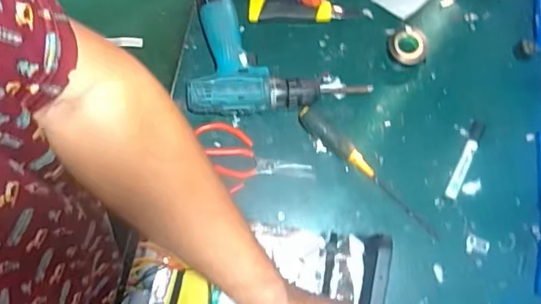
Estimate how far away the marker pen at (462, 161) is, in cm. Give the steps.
Opposite edges: (480, 121), (449, 199)
Actual size across the view ≈ 12.1 cm
Apparent size = √((480 − 449)² + (199 − 121)²) = 84 px
Focal length ≈ 490 px
Distance from the camera = focal length × actual size ÷ apparent size = 490 × 12.1 ÷ 84 = 70.6 cm
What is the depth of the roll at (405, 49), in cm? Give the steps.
Opposite edges: (407, 25), (407, 67)
Actual size across the view ≈ 6.3 cm
Apparent size = 67 − 25 = 42 px
Distance from the camera = focal length × actual size ÷ apparent size = 490 × 6.3 ÷ 42 = 73.5 cm
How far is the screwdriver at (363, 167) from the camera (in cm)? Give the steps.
Opposite edges: (297, 114), (435, 232)
Actual size across the view ≈ 25.8 cm
Apparent size = √((435 − 297)² + (232 − 114)²) = 182 px
Distance from the camera = focal length × actual size ÷ apparent size = 490 × 25.8 ÷ 182 = 69.5 cm
